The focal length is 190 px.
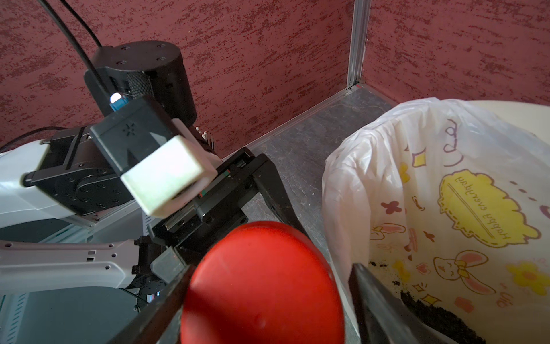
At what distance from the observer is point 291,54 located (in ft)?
1.895

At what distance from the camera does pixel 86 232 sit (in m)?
0.608

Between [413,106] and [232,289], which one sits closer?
[232,289]

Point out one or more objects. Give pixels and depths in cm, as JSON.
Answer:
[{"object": "white printed bag", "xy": [431, 185], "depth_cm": 23.6}]

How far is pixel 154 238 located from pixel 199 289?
0.095 m

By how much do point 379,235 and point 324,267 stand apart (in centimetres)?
25.2

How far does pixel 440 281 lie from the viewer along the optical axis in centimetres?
30.4

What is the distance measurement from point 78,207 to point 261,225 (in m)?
0.209

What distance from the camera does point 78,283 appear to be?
285 mm

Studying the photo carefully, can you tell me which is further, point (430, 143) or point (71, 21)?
point (71, 21)

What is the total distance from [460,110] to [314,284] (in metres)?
0.233

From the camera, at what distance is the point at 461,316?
296mm

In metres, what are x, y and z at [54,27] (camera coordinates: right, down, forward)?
(-0.386, -0.234, 0.341)

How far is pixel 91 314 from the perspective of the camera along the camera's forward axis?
1.518ft

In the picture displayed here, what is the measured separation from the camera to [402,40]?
1.720ft

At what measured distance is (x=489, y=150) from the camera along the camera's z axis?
196 mm

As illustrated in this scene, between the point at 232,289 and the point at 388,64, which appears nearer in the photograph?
the point at 232,289

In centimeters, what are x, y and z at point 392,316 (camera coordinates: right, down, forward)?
(4.3, 5.0, 6.9)
